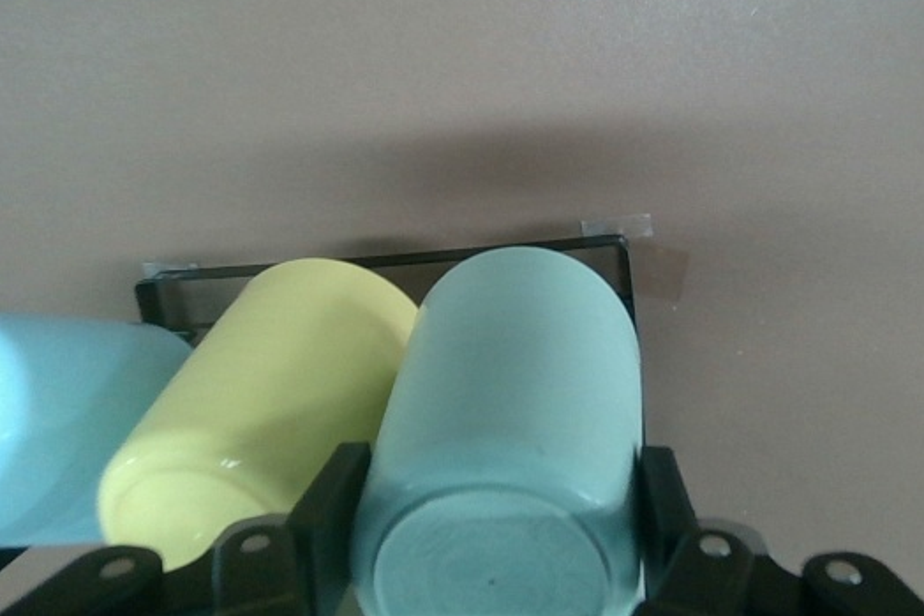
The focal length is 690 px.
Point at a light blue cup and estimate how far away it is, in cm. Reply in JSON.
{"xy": [498, 537], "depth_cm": 12.7}
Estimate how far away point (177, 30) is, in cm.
29.3
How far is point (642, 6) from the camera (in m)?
0.28
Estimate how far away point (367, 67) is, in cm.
29.2
